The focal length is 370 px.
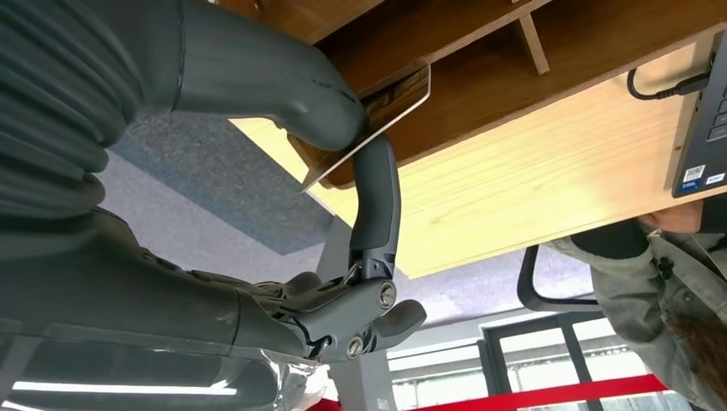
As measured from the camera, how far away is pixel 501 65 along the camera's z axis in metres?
0.149

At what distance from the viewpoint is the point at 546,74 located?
13.6 centimetres

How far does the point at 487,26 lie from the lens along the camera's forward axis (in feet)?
0.423

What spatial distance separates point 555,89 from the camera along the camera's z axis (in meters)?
0.131

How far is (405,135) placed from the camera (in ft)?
0.512

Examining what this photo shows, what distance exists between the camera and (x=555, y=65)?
136 mm

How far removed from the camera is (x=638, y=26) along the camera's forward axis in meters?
0.126

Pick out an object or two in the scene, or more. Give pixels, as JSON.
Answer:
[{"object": "card", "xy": [378, 128]}]

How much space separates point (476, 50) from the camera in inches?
6.30

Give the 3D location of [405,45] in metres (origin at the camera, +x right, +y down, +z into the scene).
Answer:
(0.017, -0.065, 0.146)

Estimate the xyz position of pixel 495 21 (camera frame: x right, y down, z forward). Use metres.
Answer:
(0.046, -0.066, 0.127)
